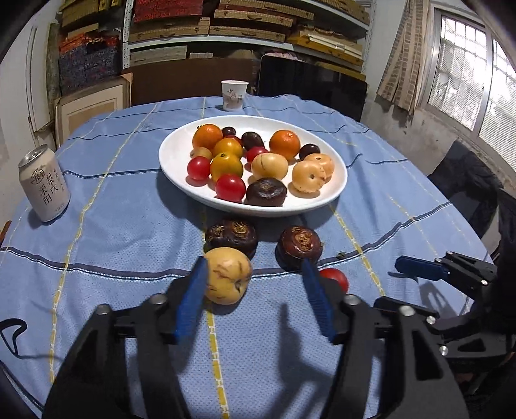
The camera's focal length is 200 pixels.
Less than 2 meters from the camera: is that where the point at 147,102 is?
yes
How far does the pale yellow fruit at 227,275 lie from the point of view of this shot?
0.124 meters
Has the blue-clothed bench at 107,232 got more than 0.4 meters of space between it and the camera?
no
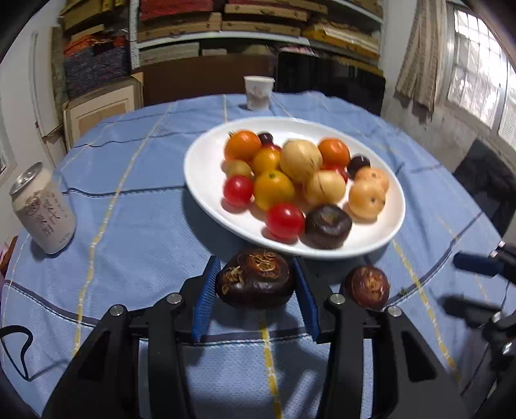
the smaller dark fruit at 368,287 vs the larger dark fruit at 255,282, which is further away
the smaller dark fruit
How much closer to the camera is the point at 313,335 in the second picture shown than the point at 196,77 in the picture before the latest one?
0.969 meters
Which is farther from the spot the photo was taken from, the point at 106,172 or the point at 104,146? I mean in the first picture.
the point at 104,146
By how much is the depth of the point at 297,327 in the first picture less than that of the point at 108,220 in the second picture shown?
0.044 meters
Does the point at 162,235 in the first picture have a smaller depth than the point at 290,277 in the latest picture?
no
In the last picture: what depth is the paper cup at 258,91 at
0.402 meters
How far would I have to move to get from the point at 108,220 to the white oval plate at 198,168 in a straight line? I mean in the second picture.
0.119 meters
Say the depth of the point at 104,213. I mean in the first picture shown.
0.184 meters
